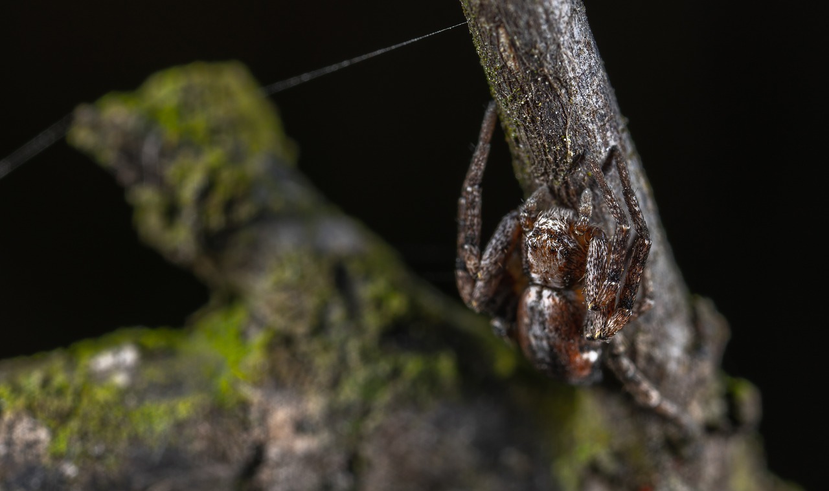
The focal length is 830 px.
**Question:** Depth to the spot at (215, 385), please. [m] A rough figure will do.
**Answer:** 0.03m.

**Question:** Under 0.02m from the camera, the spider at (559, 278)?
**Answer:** No.

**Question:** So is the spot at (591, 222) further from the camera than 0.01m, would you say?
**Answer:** Yes.

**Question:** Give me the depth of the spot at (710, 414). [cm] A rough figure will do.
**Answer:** 3cm.

